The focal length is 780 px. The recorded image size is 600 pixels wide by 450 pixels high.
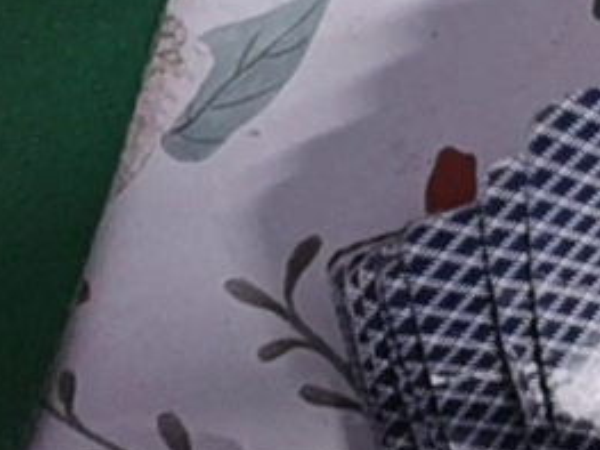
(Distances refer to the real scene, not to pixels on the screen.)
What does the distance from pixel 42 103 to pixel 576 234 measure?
0.067m

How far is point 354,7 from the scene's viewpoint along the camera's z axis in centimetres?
9.6

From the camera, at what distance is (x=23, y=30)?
3.43 inches

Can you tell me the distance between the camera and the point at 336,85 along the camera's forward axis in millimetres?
98

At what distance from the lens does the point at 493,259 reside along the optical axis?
9.1 centimetres

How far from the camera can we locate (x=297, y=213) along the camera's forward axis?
10.0cm

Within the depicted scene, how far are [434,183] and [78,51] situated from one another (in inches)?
1.92

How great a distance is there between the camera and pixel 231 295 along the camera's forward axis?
100 millimetres

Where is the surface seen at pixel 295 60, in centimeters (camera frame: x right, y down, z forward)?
(-0.1, -2.0, 9.6)

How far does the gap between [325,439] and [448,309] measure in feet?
0.092

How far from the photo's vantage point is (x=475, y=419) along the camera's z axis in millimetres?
93

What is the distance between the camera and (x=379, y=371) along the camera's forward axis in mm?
93

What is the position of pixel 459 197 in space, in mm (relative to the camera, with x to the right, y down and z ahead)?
(22, -4, 104)

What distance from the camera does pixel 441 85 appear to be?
10.0cm

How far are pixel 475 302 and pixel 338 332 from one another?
0.067 feet

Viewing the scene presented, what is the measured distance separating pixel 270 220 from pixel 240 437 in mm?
30

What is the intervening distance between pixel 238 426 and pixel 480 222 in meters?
0.042

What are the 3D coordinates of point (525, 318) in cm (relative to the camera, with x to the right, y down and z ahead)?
(2.7, 1.2, 9.2)
